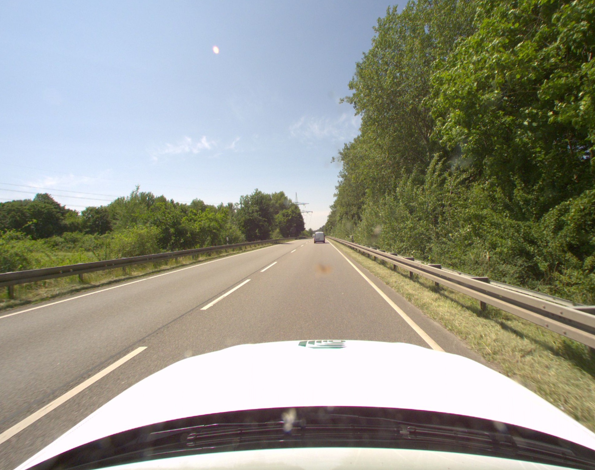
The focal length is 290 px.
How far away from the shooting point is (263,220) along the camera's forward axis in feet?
155

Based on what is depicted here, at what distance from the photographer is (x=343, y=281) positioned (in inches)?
354

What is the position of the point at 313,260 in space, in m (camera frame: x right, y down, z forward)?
(0.92, 1.41, 16.01)

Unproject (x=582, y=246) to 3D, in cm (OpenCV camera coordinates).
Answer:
(731, 30, 687)

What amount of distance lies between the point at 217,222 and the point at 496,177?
23481 millimetres

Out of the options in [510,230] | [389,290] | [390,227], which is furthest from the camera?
[390,227]

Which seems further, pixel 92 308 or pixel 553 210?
pixel 553 210

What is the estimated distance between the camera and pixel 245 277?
10222 mm

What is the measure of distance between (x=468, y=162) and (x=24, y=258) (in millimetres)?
18773

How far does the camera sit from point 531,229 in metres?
7.48

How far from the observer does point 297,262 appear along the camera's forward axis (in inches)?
593

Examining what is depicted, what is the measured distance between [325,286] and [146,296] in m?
4.62

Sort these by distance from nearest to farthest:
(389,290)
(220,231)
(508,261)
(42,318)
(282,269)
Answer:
(42,318), (389,290), (508,261), (282,269), (220,231)

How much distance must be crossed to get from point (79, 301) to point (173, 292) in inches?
77.6

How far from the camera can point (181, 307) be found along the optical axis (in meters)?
6.37

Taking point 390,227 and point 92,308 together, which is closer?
point 92,308

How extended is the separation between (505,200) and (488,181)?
0.98 m

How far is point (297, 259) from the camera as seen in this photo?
1743cm

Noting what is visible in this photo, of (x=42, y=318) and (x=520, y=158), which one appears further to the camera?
(x=520, y=158)

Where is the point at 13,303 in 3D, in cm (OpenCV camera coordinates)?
(-633, 152, 701)

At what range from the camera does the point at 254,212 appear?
44.9 metres

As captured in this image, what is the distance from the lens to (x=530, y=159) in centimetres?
866

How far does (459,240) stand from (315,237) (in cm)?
3403
